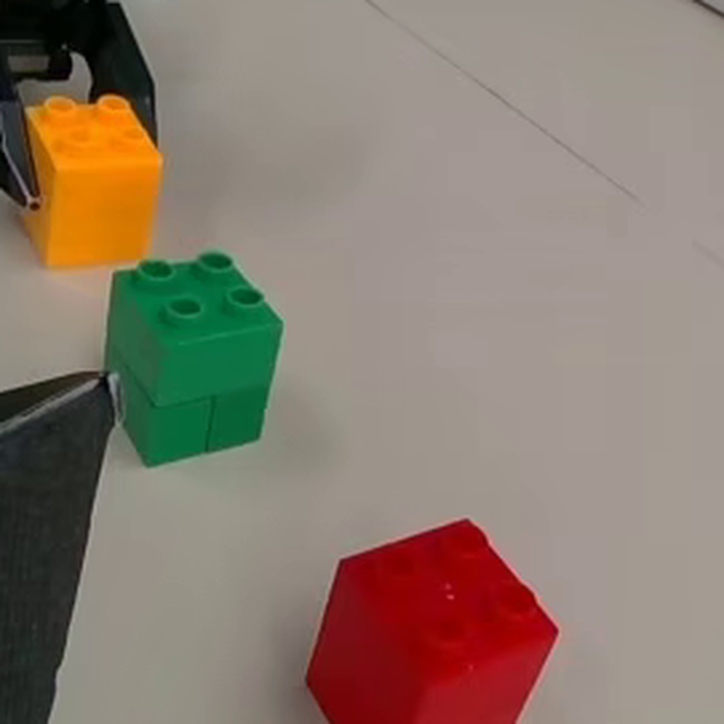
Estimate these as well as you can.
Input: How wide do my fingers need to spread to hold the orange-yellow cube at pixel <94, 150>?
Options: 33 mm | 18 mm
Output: 33 mm
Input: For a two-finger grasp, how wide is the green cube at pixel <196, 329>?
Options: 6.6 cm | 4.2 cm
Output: 4.2 cm
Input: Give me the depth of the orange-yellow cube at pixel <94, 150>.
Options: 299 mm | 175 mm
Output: 299 mm
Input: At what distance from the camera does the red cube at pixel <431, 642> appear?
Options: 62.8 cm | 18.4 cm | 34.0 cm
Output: 18.4 cm
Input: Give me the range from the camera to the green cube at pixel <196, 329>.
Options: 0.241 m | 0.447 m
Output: 0.241 m
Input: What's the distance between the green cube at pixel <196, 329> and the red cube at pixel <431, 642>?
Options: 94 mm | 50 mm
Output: 94 mm
